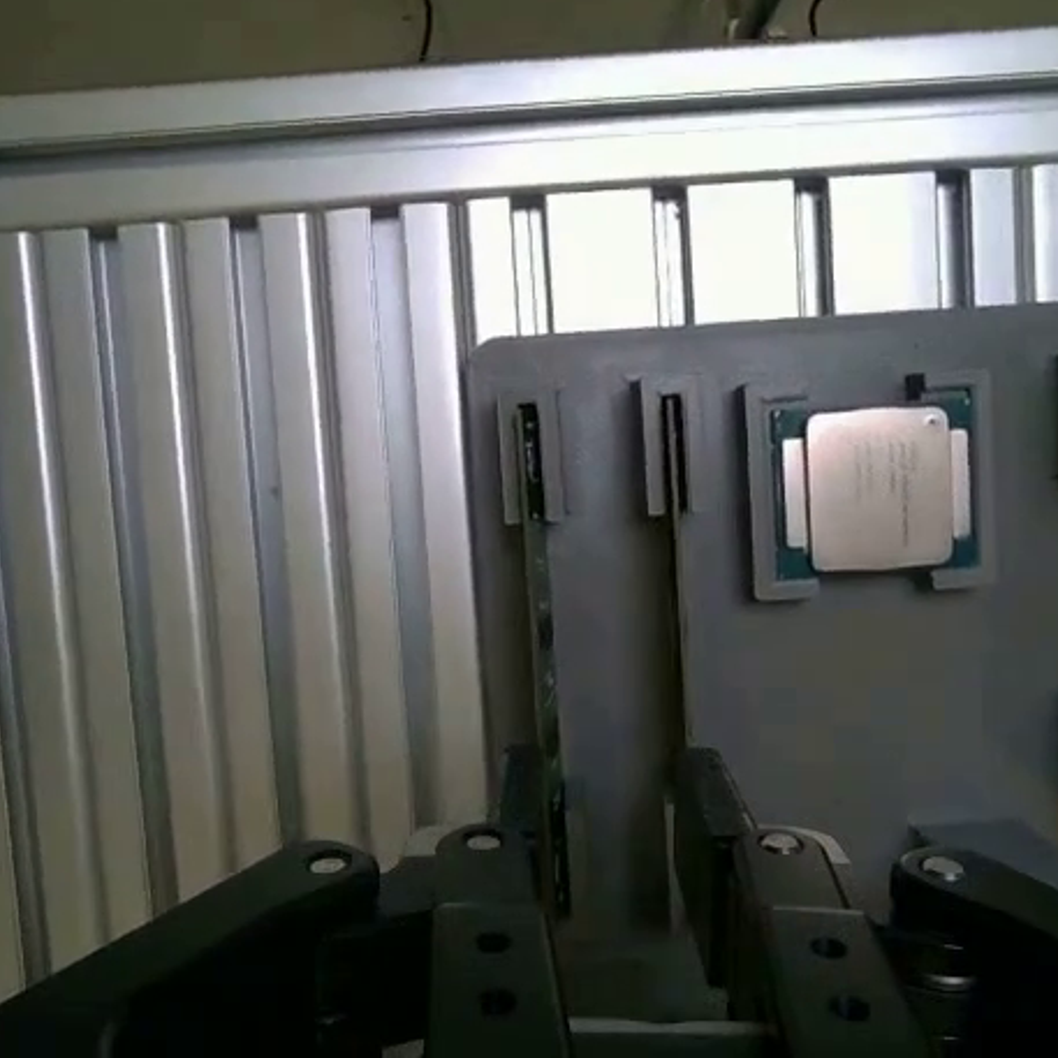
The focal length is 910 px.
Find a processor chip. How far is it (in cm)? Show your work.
Position in the image: (878, 466)
Edge pixels: (880, 408), (888, 567)
Span in pixels = √((888 − 880)² + (567 − 408)²) = 159 px
Real span ≈ 4.2 cm
Distance = focal length × real span ÷ span in pixels = 910 × 4.2 ÷ 159 = 24.0 cm
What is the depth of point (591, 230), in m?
0.26
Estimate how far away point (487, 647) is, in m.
0.26
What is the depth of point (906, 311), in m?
0.25
